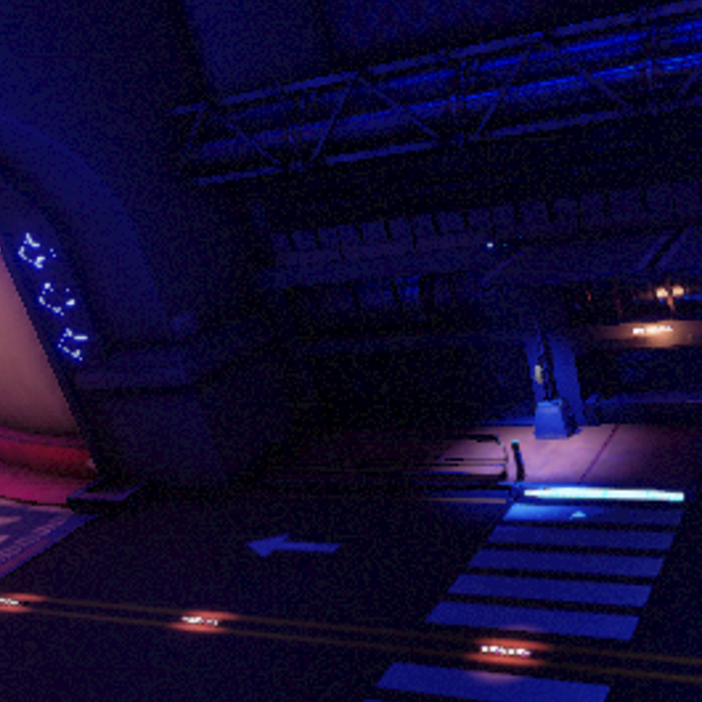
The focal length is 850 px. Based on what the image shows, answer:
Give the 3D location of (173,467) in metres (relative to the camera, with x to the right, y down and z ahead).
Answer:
(-5.24, 3.81, 28.19)

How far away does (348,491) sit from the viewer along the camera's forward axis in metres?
25.0

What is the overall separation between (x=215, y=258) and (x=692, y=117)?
1494cm

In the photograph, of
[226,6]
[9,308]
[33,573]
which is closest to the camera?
[33,573]

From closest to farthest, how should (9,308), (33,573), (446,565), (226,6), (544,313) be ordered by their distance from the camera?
(446,565)
(544,313)
(33,573)
(226,6)
(9,308)

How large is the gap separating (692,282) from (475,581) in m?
9.93

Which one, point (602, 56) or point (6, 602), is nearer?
point (602, 56)

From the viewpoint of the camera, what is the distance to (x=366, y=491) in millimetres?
24693

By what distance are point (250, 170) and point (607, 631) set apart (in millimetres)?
16719

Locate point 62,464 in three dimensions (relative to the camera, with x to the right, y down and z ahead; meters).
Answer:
(-9.57, 4.20, 32.21)

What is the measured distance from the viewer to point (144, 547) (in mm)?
25184

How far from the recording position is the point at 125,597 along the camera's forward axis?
22544 mm

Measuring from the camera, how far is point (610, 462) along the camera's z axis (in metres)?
21.7

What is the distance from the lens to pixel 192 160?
2707 cm

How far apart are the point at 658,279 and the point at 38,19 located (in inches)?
656

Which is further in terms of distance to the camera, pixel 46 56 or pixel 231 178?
pixel 231 178

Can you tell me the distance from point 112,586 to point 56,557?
3.50 metres

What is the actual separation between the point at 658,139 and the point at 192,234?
552 inches

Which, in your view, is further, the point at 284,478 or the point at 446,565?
the point at 284,478

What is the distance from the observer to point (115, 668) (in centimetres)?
1940

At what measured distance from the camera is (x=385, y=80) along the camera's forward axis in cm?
2415

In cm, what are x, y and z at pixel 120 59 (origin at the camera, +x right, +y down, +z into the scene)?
(-576, -761, 2612)

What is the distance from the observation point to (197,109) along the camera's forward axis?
85.0 ft
